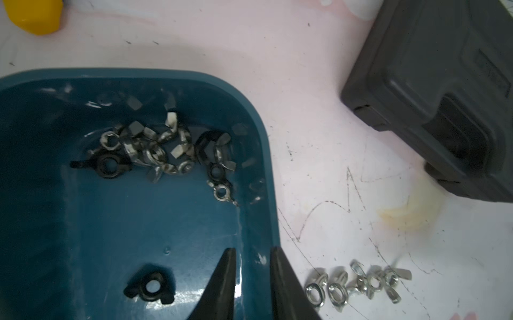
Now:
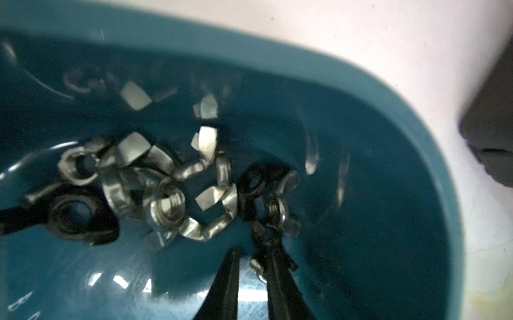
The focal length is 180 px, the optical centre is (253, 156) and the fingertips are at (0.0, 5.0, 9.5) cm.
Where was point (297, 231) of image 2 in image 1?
[233, 167]
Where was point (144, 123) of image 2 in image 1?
[140, 116]
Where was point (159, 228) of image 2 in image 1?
[153, 164]
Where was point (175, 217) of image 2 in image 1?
[161, 160]
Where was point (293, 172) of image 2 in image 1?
[225, 134]
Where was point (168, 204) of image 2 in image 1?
[156, 155]
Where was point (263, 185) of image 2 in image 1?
[210, 143]
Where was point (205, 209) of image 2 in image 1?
[177, 157]
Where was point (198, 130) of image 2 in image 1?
[167, 115]
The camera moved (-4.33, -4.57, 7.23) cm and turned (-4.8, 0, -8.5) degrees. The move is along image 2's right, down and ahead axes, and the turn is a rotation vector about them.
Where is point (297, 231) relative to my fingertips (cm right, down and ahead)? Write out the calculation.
Match in image 1: (233, 167)
Lens distortion: small
Corrected for the turn = (233, 167) rotated by (4.8, 0, 8.5) degrees = (233, 149)
Disparity in y = 149 - 231 = -82 px
Pixels from centre = 149 - 156 = -7 px
Depth = (focal length * move down - pixels from centre * move ahead) / disparity = (180 * (-4.57) - (-7) * 7.23) / (-82) = (-822.6 - (-50.61)) / (-82) = -771.99 / (-82) = 9.4 cm
Right of the camera ≈ 2.3 cm
Down from the camera ≈ 3.6 cm
From the fingertips = (right, down, depth) - fingertips = (2.3, 3.6, 9.4) - (0.0, 5.0, 9.5) = (2.3, -1.4, -0.1) cm
Is that point where the fingertips would close? maybe
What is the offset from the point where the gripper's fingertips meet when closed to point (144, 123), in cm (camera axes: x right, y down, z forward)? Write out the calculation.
Match in image 1: (140, 116)
Lens distortion: small
Corrected for the turn = (140, 116) rotated by (4.8, 0, 8.5) degrees = (145, 83)
Disparity in y = 83 - 123 = -40 px
Pixels from centre = 83 - 156 = -73 px
Depth = (focal length * move down - pixels from centre * move ahead) / disparity = (180 * (-4.57) - (-73) * 7.23) / (-40) = (-822.6 - (-527.79)) / (-40) = -294.81 / (-40) = 7.4 cm
Right of the camera = (x - centre x) * depth / focal length = (144 - 253) * 7.4 / 180 = -4.5 cm
Down from the camera = (y - centre y) * depth / focal length = (123 - 156) * 7.4 / 180 = -1.4 cm
From the fingertips = (right, down, depth) - fingertips = (-4.5, -1.4, 7.4) - (0.0, 5.0, 9.5) = (-4.5, -6.4, -2.1) cm
Is that point where the fingertips would close? no
